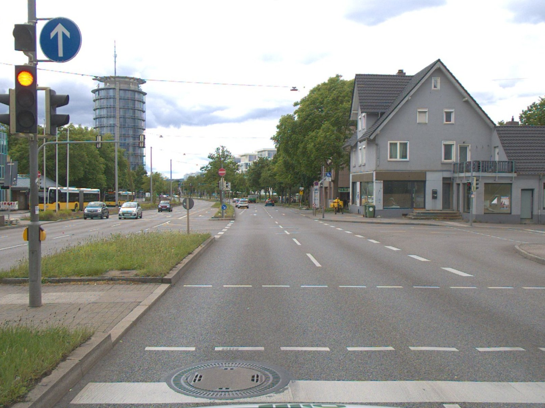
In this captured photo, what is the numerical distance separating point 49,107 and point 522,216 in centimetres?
3927

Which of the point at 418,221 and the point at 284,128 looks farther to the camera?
the point at 284,128

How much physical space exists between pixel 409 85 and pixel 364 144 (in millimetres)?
6099

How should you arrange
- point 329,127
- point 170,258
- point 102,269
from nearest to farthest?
point 102,269 < point 170,258 < point 329,127

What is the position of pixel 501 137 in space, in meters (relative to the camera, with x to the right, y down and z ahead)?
(17.72, -4.91, 42.45)

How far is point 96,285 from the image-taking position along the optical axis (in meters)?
9.42

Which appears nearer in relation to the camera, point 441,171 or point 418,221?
point 418,221

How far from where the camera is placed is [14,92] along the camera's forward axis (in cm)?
744

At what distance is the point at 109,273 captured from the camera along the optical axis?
10223mm

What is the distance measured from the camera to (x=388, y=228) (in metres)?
30.7

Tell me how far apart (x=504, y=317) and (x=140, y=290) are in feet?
18.2

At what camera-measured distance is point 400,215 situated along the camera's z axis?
43929 mm

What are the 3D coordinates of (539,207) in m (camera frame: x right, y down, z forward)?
(19.47, 0.23, 40.17)

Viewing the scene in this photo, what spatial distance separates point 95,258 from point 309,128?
51079mm

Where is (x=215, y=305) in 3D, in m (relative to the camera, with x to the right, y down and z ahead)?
(-0.83, 1.40, 7.98)

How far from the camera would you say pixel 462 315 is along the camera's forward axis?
7533 millimetres

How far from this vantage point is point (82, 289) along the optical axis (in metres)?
9.13

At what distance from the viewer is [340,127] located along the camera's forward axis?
59654 mm

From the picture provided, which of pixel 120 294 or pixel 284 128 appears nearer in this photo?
pixel 120 294

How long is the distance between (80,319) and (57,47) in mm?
3530

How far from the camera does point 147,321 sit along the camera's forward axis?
7.00 meters

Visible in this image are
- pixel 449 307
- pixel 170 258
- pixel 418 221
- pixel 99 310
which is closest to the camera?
pixel 99 310

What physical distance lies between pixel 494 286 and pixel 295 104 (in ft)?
185
